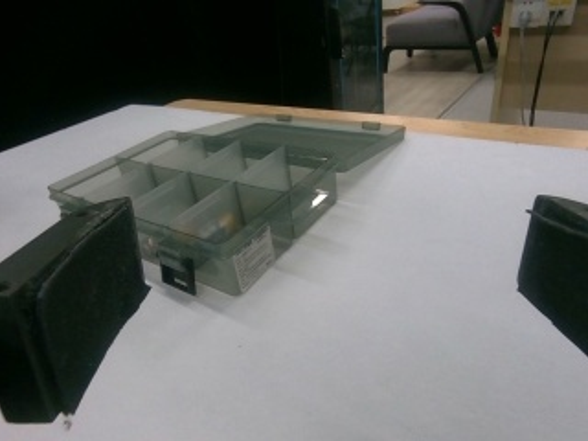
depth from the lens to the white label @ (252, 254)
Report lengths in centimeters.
Looks like 24 cm.

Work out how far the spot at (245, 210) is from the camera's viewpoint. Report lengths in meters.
0.30 m or so.

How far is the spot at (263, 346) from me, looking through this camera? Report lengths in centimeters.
Around 21 cm.

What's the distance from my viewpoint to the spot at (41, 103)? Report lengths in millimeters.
Close to 772 mm.

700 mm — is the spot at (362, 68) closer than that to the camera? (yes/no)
no

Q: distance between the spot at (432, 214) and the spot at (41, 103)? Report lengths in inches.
I get 31 in.

